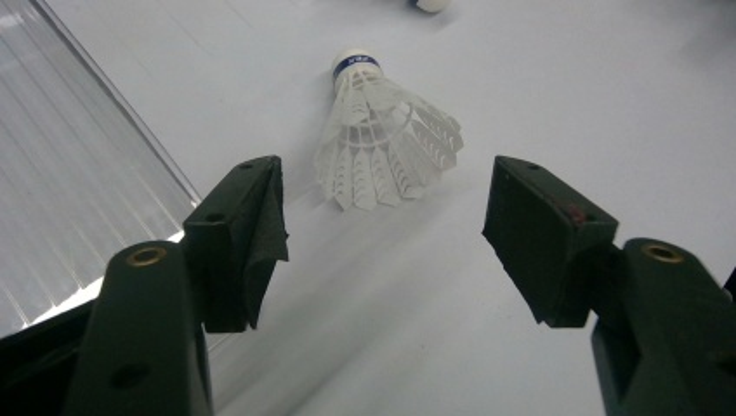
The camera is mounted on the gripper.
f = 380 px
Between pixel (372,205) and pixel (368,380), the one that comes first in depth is pixel (368,380).
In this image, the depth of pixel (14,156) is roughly 0.167 meters.
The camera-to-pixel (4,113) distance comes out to 0.174 meters.
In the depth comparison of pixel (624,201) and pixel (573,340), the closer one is pixel (573,340).
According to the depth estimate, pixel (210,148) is 0.183 meters from the camera.
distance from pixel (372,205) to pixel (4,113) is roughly 0.176 meters
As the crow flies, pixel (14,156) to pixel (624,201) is 0.301 meters.
